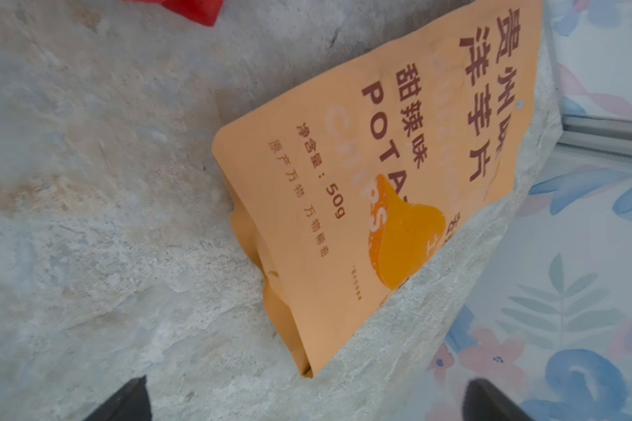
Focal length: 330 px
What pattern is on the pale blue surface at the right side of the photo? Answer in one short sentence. It has a pattern of pink and blue flowers and leaves.
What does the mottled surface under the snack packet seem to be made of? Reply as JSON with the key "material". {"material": "stone or stone-look tile"}
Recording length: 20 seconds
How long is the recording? 20 seconds
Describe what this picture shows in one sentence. An orange packet with Chinese and English lettering lies on a mottled grey surface, next to a pale floral-patterned area, with a bit of something red at the top edge and dark gripper tips at the bottom.
my fingertips and the tan pouch at pixel (376, 200), less than 40 mm apart? Answer yes or no. No.
